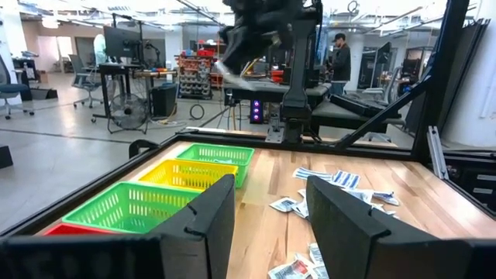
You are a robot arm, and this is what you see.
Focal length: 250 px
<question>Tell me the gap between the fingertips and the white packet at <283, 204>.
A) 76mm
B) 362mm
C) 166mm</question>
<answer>B)</answer>
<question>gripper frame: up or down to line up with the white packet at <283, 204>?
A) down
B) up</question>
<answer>A)</answer>
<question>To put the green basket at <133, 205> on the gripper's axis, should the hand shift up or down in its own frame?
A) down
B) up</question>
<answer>A)</answer>
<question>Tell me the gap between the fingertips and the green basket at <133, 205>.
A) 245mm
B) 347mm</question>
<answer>B)</answer>
